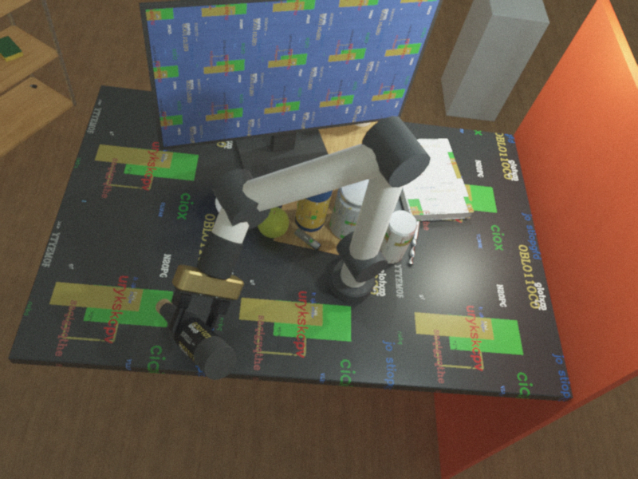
(1) Compare the depth of the battery near column 307, row 239 and the surface at column 208, row 47; which is closer to the camera?
Solution: surface at column 208, row 47
(2) Compare the depth of the book near column 437, row 187 and the bottle near column 199, row 342; which is closer to the camera?
Solution: bottle
(3) Compare the depth of the can near column 398, row 235 and the surface at column 472, row 413; which is closer to the camera?
Solution: can near column 398, row 235
(4) Compare the depth of the surface at column 29, row 235 and the surface at column 433, row 148; which is closer to the camera?
Solution: surface at column 433, row 148
(5) Compare the depth of the surface at column 484, row 456 and the surface at column 222, row 140; which is closer to the camera?
Solution: surface at column 222, row 140
(6) distance from camera to the surface at column 35, row 191? Give it in m. Just the number.
Solution: 2.25
